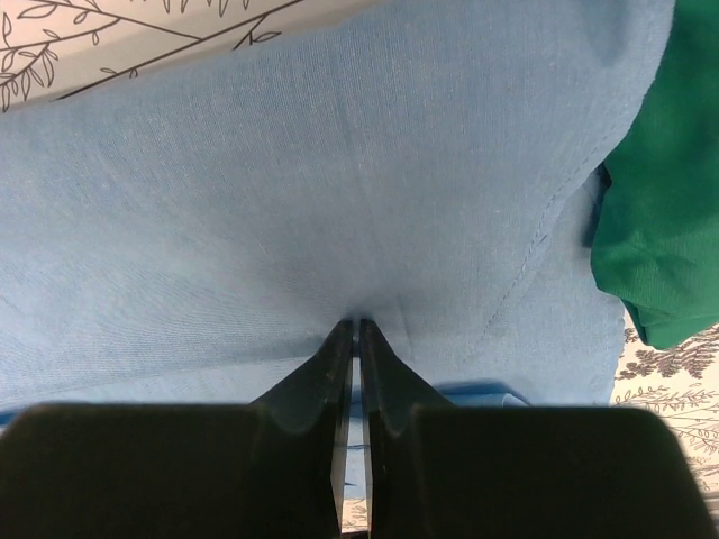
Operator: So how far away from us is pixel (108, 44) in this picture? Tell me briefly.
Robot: Maybe 3.8 inches.
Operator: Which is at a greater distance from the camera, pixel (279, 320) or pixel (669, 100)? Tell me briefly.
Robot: pixel (279, 320)
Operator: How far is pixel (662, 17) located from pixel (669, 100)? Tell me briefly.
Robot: Straight line: 0.7 inches.
